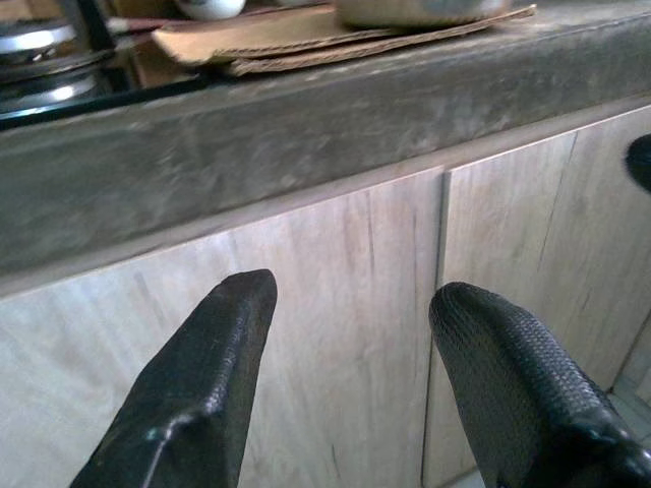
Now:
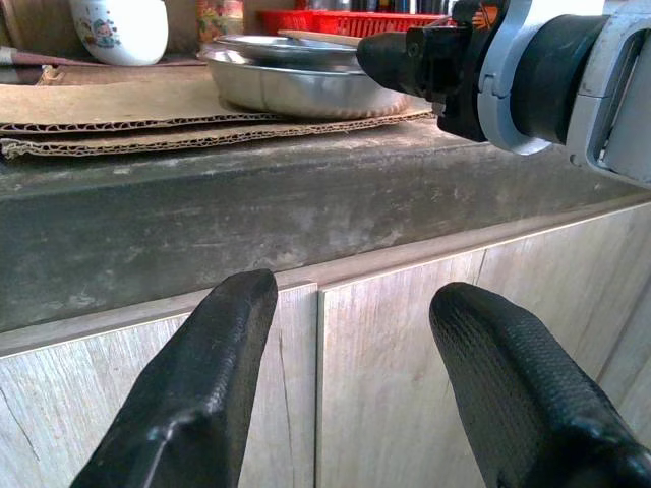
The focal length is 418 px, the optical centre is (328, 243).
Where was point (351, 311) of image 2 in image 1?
[469, 189]
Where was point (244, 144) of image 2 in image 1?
[388, 52]
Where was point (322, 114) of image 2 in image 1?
[440, 22]
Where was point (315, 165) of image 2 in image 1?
[448, 61]
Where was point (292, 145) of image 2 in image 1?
[423, 49]
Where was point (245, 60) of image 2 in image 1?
out of view
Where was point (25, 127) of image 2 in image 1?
[245, 52]
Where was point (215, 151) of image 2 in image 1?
[369, 59]
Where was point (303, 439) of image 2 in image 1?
[427, 307]
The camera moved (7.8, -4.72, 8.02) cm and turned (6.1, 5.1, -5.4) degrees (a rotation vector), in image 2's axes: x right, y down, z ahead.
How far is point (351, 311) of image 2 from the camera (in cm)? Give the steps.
In image 1: (469, 189)
Lens distortion: small
Corrected for the turn = (469, 189) rotated by (-6.1, -5.1, 5.4) degrees = (430, 246)
Disparity in x = 430 - 351 = 79 px
Pixels from centre = 430 - 328 = 102 px
Depth = (focal length × move right - pixels from centre × move ahead) / disparity = (418 × 7.8 - 102 × 8.02) / 79 = (3260.4 - 818.04) / 79 = 2442.36 / 79 = 30.9 cm
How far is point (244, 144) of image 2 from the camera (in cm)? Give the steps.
In image 1: (388, 52)
Lens distortion: small
Corrected for the turn = (388, 52) rotated by (-6.1, -5.1, 5.4) degrees = (364, 109)
Disparity in x = 364 - 244 = 120 px
Pixels from centre = 364 - 328 = 36 px
Depth = (focal length × move right - pixels from centre × move ahead) / disparity = (418 × 7.8 - 36 × 8.02) / 120 = (3260.4 - 288.72) / 120 = 2971.68 / 120 = 24.8 cm
